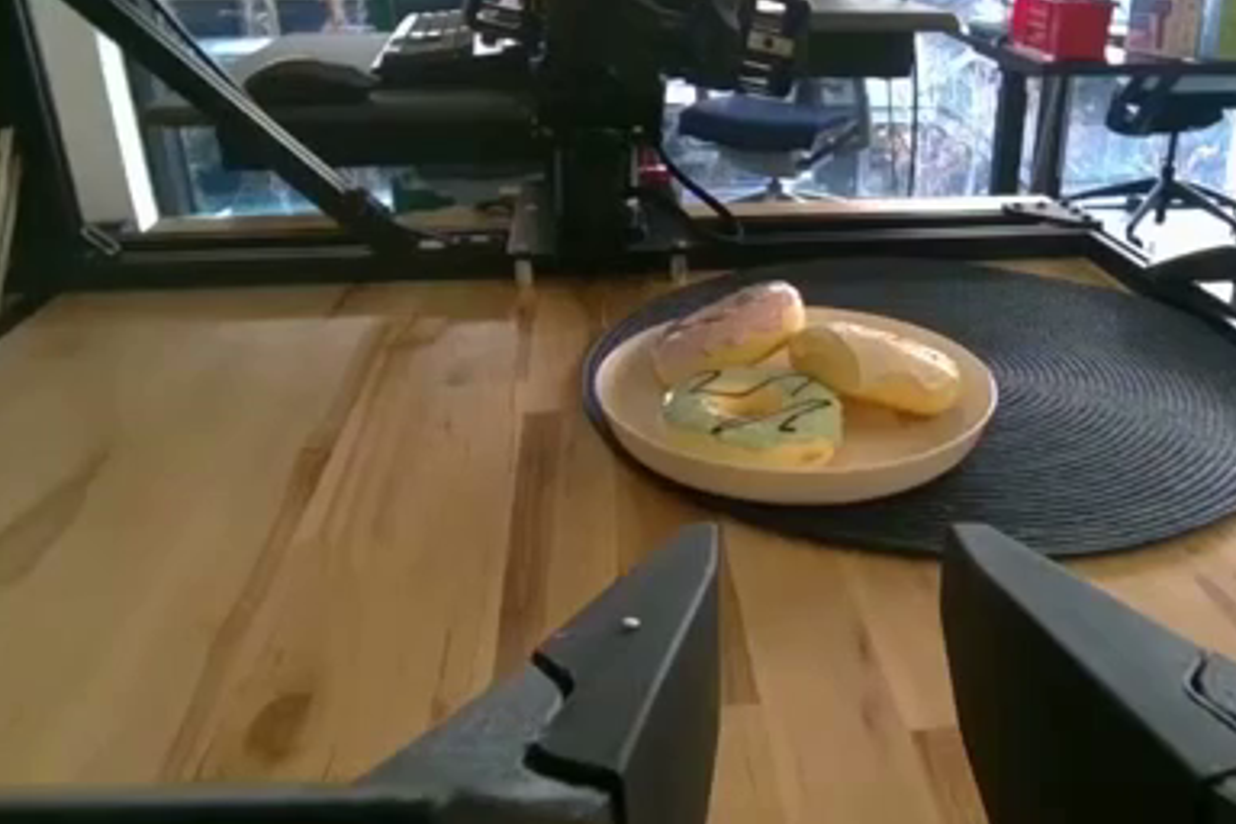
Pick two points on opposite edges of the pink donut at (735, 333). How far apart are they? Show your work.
Physical size ≈ 8.0 cm
Edge pixels: (656, 372), (800, 300)
Size in the image = sqrt((800 - 656)^2 + (372 - 300)^2) = 161 px
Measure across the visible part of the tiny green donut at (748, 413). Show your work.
Physical size ≈ 7.8 cm
Edge pixels: (664, 416), (841, 416)
Size in the image = 841 - 664 = 177 px
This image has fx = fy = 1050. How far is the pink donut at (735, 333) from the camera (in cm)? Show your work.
Depth = focal length * physical size / size in the image = 1050 * 8.0 / 161 = 52.2 cm
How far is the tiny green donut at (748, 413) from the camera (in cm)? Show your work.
Depth = focal length * physical size / size in the image = 1050 * 7.8 / 177 = 46.3 cm
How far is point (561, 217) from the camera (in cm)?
71.8
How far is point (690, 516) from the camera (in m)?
0.45
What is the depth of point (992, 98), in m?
3.26
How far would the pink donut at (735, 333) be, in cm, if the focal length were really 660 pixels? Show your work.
Depth = focal length * physical size / size in the image = 660 * 8.0 / 161 = 32.8 cm
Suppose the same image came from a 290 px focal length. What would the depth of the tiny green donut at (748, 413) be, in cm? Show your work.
Depth = focal length * physical size / size in the image = 290 * 7.8 / 177 = 12.8 cm
